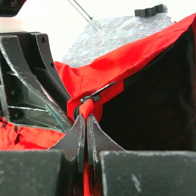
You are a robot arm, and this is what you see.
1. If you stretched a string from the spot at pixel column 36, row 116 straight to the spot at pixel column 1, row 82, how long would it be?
51 millimeters.
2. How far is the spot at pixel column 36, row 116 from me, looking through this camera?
196 millimeters.
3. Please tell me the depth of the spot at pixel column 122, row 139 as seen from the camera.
322 millimeters.
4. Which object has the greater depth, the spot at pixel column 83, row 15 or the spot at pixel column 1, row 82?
The spot at pixel column 83, row 15.
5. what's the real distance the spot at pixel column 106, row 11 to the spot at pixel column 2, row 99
630 millimeters.
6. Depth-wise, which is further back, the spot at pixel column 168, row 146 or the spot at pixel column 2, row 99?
The spot at pixel column 168, row 146.
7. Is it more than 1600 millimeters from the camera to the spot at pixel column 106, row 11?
No.
